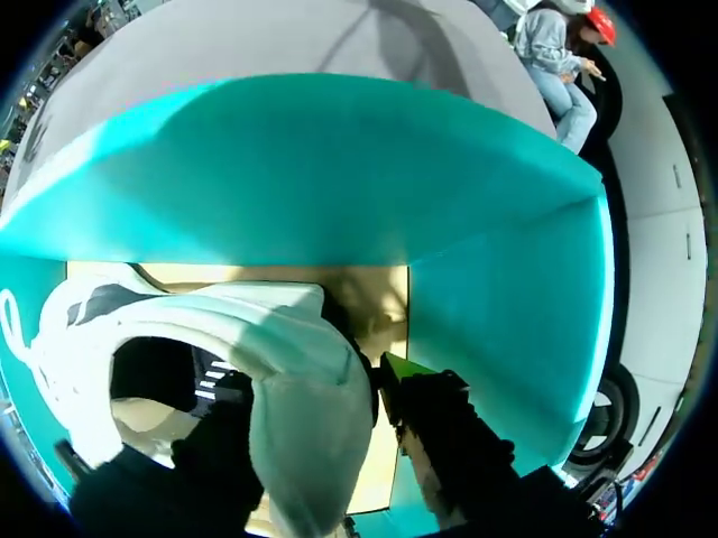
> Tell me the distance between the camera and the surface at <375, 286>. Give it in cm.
15.8 cm
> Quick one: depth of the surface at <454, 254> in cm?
10.7 cm
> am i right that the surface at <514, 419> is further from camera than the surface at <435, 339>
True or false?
False
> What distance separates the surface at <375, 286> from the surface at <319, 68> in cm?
20.3 cm
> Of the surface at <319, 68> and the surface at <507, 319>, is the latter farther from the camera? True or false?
False
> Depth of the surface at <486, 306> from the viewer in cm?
8.3 cm
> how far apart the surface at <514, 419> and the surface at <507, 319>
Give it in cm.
3.8 cm
